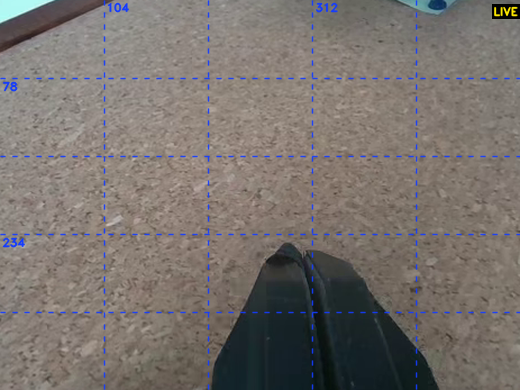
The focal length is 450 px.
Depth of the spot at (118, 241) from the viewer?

0.115 m.

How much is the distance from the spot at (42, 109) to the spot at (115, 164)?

0.043 m.

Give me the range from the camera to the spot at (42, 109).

0.156 m.

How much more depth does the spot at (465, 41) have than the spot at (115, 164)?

0.045 m.

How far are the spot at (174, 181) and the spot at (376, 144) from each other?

0.063 m.

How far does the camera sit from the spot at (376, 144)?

0.139 m.

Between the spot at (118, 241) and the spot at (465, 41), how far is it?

0.155 m.

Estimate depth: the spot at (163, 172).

0.133 m.

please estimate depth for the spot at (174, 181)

0.130 m.

